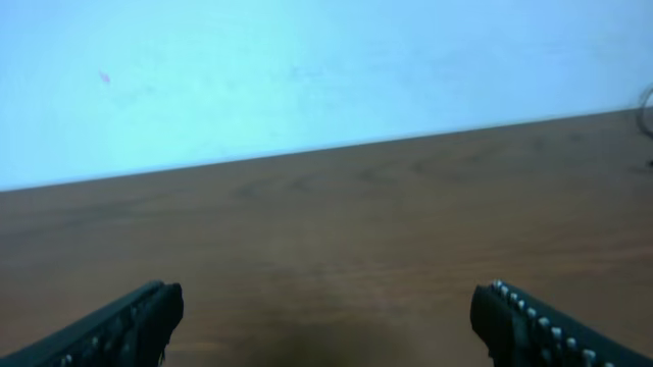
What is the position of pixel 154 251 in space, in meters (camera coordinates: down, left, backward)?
(0.086, 0.223, -0.422)

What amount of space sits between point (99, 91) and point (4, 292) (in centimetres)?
28.8

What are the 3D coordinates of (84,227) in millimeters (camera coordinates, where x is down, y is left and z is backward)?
(62, 344, -461)

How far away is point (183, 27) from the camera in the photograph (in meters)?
0.47

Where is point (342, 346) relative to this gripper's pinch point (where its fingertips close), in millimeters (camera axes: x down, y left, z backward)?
(123, -14, -223)

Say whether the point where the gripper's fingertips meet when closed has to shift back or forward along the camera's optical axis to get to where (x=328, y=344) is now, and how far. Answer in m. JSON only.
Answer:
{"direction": "forward", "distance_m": 0.224}

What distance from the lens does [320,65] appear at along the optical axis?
53.4cm

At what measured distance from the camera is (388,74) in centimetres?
56.6

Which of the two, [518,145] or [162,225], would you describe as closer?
[162,225]

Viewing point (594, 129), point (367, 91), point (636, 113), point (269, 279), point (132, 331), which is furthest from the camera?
point (636, 113)

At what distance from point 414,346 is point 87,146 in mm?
567

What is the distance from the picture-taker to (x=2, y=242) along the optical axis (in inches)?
17.45

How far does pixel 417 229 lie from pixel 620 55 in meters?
0.59

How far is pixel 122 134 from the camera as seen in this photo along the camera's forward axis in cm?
53.4

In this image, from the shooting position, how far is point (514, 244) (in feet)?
1.36

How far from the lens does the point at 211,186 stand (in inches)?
20.87

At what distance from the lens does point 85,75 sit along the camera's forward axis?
476 mm

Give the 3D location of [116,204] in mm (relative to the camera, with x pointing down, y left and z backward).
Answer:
(31, 322, -499)

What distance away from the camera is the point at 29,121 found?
497mm

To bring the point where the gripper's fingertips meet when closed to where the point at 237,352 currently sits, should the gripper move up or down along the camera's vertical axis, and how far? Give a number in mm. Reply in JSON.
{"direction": "down", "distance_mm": 128}

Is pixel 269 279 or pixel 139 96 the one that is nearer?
pixel 269 279

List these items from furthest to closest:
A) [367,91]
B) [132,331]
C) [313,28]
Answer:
[367,91]
[313,28]
[132,331]

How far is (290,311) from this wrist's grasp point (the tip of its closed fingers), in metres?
0.28

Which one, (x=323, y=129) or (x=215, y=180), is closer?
(x=215, y=180)

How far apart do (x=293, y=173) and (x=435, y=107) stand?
0.30m

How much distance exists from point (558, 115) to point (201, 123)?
0.71 metres

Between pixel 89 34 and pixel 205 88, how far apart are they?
0.16 meters
